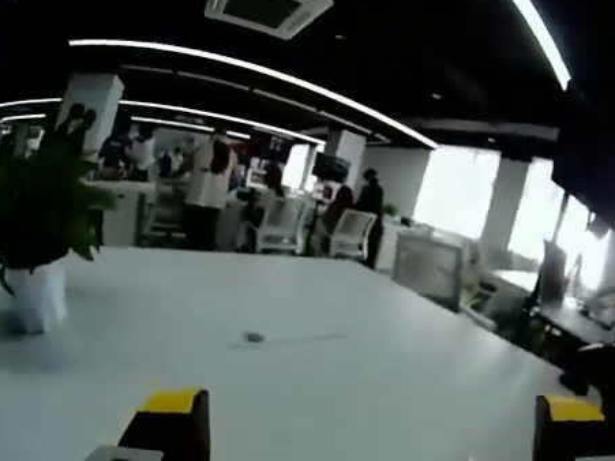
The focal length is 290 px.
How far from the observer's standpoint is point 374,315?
74.6cm

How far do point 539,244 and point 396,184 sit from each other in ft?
11.308

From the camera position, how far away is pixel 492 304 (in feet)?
6.301

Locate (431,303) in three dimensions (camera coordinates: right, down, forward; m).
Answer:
(0.433, 0.257, 0.928)

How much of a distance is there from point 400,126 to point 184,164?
3.771m

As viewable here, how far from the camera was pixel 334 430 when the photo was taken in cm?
32.3

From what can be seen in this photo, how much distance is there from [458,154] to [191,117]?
607.7cm

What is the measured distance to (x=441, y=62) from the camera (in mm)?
2656

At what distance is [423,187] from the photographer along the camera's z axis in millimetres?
5681

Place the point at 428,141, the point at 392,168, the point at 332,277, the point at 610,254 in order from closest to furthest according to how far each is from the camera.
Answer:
the point at 332,277, the point at 610,254, the point at 428,141, the point at 392,168

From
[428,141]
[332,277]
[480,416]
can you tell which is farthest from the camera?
[428,141]

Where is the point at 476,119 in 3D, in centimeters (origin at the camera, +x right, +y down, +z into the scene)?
(252.6, -184.2, 373.3)

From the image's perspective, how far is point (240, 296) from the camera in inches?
28.03

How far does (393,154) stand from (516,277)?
4992 mm

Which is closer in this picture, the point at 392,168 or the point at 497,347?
the point at 497,347

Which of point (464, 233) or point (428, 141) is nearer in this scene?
point (464, 233)

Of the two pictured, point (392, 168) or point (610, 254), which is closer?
point (610, 254)

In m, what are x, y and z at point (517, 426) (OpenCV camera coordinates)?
(0.343, 0.336, 0.310)

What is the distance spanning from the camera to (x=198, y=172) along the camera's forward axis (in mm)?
2505

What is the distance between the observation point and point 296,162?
23.672 ft

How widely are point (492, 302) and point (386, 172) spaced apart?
5.051 m

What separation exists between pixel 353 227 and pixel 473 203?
2.946 m

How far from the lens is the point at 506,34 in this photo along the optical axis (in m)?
1.698
